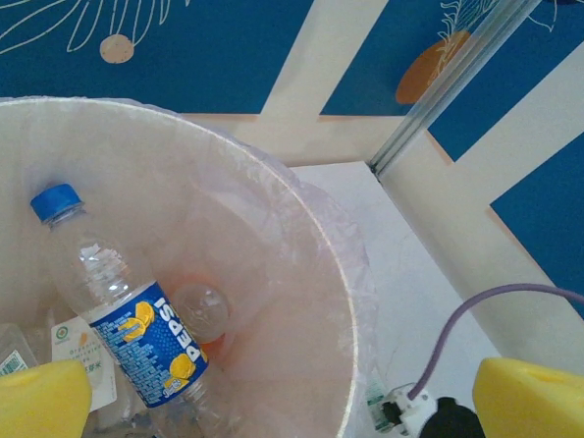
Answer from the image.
Sweeping your eyes across from the right edge, would the blue-capped Pepsi bottle at (132, 325) be seen before or after the midpoint?
(A) before (B) after
Answer: B
To line up the gripper with the blue-capped Pepsi bottle at (132, 325), which way, left or right, should the gripper be moved in the camera's view?
(A) left (B) right
Answer: A
